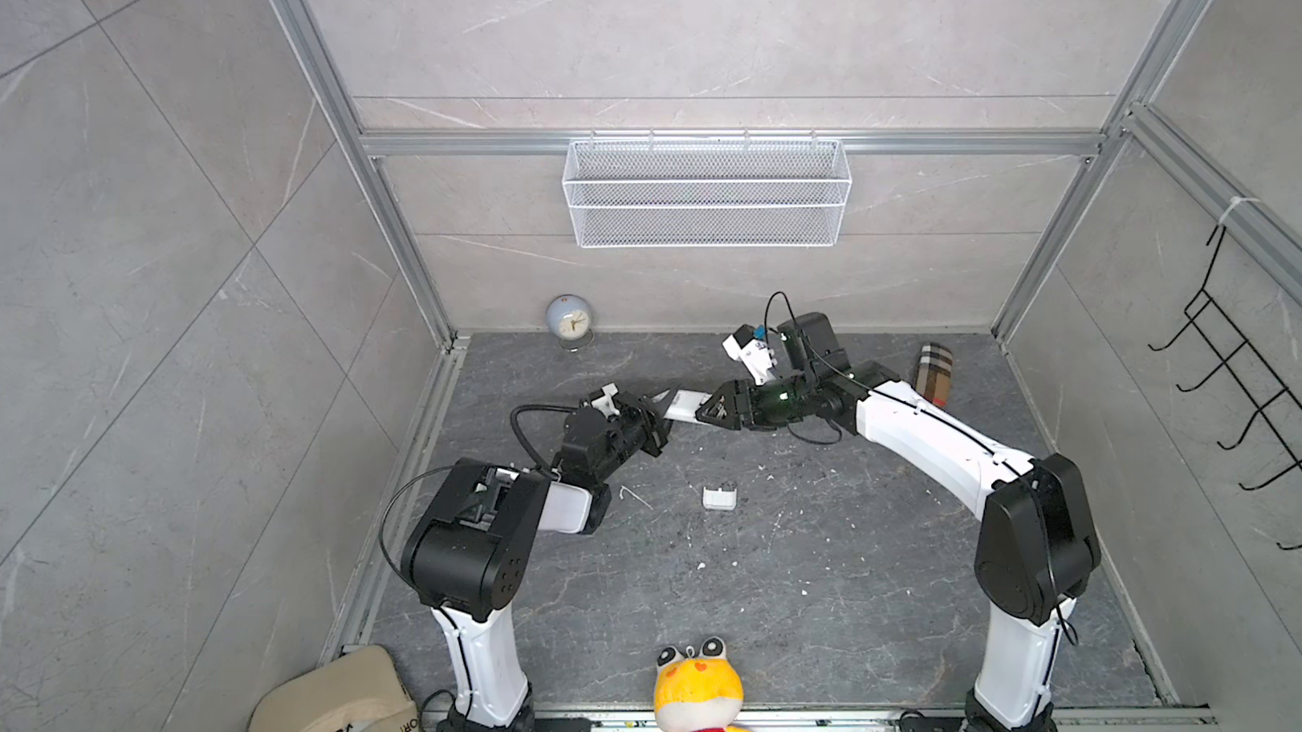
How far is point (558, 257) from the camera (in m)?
1.12
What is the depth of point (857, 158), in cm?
97.8
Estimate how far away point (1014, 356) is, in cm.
125.1
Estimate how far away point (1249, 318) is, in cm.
72.8
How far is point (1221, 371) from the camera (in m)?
0.75
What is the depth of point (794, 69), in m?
0.86
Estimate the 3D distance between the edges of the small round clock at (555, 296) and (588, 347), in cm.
11.9
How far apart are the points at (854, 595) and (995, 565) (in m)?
0.40
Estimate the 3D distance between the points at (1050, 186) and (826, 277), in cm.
40.7
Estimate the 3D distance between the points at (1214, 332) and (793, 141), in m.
0.64
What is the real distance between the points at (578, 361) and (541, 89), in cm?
50.1
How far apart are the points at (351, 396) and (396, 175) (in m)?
0.38
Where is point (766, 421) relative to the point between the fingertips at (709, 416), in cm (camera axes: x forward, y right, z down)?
-6.9, 7.6, 0.3
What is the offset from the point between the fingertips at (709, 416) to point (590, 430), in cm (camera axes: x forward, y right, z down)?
-10.5, -15.5, 1.1
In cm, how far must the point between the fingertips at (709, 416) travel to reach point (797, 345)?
19.5
